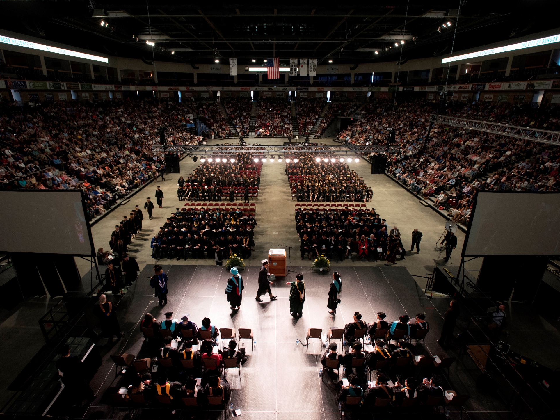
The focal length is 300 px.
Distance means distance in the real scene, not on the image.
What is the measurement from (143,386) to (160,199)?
45.2ft

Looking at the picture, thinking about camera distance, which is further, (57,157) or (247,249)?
(57,157)

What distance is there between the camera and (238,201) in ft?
65.9

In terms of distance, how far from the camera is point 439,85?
31190 millimetres

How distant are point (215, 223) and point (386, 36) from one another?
66.4 feet

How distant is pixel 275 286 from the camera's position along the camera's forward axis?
10504 millimetres

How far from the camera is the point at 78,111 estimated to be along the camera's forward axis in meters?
27.2

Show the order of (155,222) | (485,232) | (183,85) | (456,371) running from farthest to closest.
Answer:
(183,85)
(155,222)
(485,232)
(456,371)

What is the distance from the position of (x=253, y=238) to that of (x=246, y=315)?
603 cm

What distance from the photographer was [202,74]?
1884 inches

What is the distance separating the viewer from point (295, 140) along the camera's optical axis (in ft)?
140

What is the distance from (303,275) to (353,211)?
6.57 meters

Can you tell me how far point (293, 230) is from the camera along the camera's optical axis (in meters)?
15.8

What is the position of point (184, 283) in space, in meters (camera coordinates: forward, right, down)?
(10.45, -3.44, 2.60)

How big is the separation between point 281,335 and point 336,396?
2140 mm

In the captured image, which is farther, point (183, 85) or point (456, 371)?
point (183, 85)

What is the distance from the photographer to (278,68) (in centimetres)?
2364

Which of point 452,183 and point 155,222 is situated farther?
point 452,183

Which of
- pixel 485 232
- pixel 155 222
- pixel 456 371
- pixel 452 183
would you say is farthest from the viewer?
pixel 452 183

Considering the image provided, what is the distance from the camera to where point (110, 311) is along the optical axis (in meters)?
7.22

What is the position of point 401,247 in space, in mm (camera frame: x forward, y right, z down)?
(13136, 5227, 1628)

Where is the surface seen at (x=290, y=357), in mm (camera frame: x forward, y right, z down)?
(7463, 240, 3690)

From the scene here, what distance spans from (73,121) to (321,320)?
2747 centimetres
